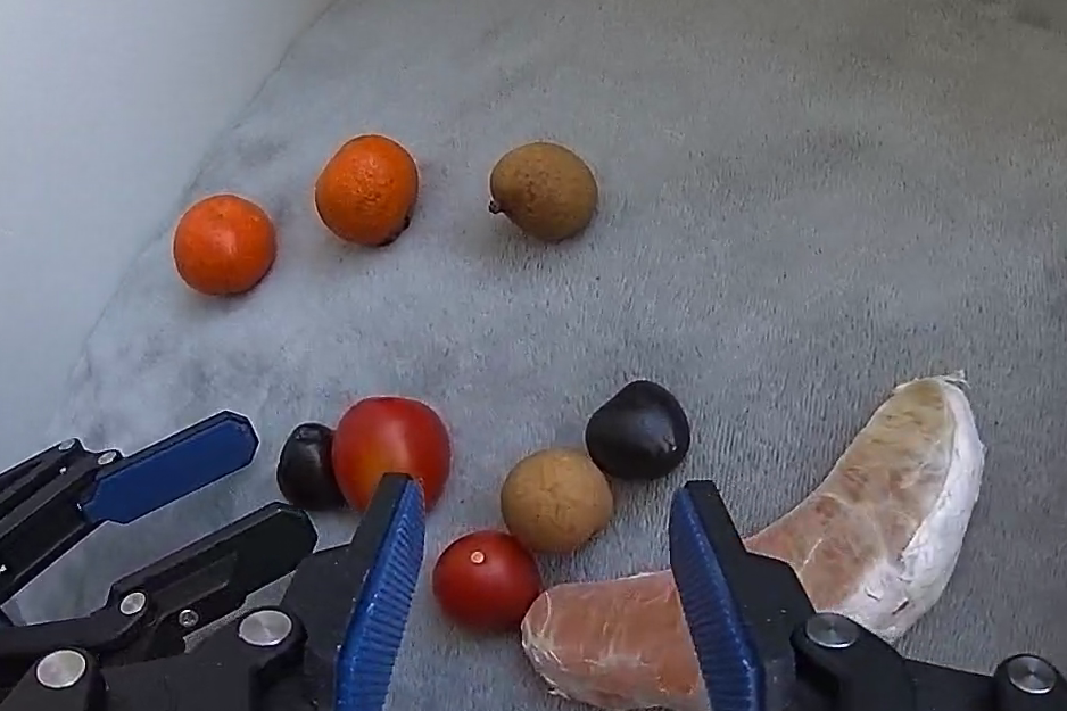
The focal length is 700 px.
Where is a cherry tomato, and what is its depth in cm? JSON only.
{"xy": [485, 579], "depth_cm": 15.0}
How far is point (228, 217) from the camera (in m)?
0.246
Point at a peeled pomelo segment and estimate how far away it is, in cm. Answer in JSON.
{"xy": [877, 511], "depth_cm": 11.9}
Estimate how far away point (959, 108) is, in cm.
16.2
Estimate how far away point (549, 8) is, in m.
0.250
